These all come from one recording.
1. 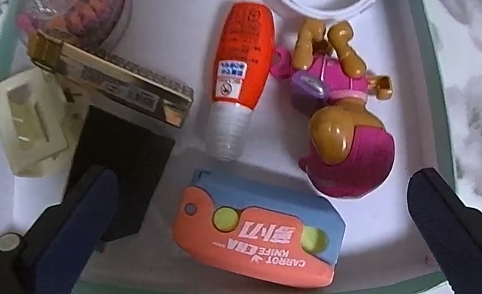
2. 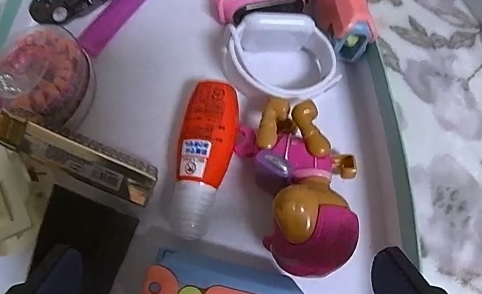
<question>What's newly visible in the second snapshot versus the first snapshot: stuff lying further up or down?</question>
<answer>up</answer>
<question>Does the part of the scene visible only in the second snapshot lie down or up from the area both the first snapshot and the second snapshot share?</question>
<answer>up</answer>
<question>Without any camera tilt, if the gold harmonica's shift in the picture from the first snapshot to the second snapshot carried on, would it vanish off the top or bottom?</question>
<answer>bottom</answer>
